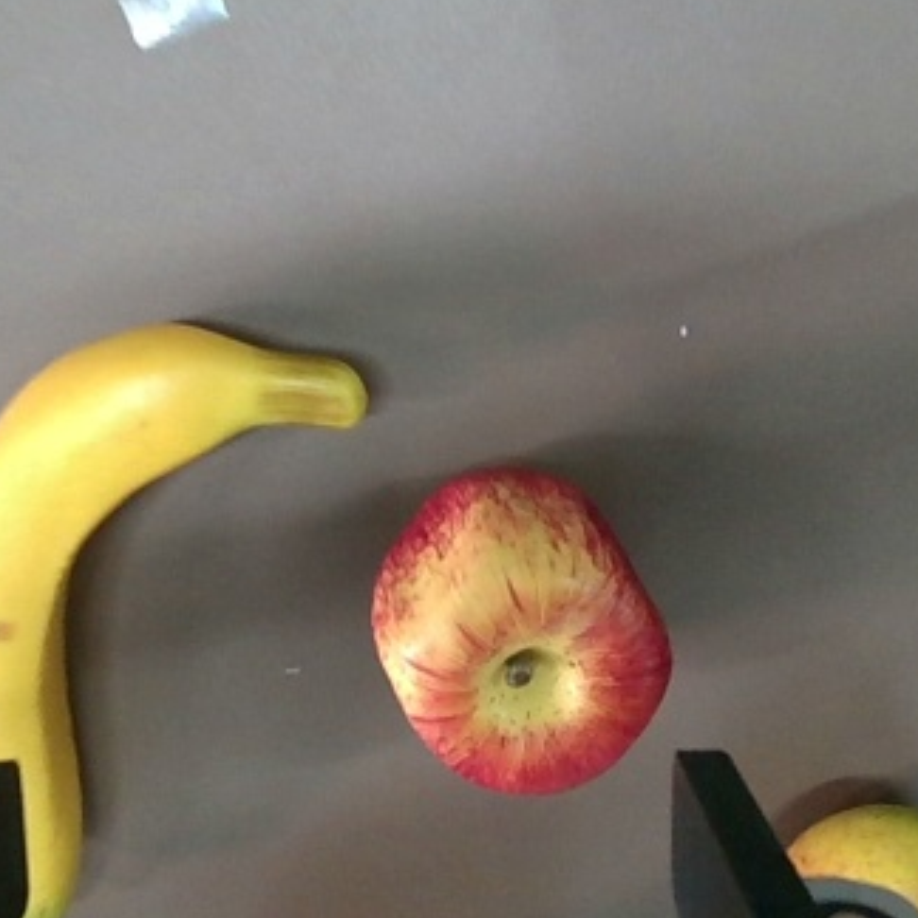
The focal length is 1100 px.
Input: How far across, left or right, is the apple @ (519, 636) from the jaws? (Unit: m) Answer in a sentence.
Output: Compared with the fingertips, the apple @ (519, 636) sits off to the side by 0.031 m to the right.
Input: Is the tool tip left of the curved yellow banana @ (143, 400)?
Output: no
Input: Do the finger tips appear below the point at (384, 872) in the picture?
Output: No.
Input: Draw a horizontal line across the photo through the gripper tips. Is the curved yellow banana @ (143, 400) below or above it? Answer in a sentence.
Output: In the photo, the curved yellow banana @ (143, 400) is above the gripper tips.
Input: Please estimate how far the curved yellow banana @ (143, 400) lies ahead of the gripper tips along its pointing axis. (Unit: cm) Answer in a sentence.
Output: Ignoring sideways offset, the curved yellow banana @ (143, 400) is ahead of the fingertips along the gripper's axis by 10.3 cm.
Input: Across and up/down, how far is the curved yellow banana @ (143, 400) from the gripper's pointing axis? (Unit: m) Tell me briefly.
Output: Move 0.057 m to the left and 0.044 m up.
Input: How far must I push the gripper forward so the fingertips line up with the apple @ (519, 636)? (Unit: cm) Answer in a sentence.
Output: The fingertips would draw even with the apple @ (519, 636) after a forward move of 7.9 cm.
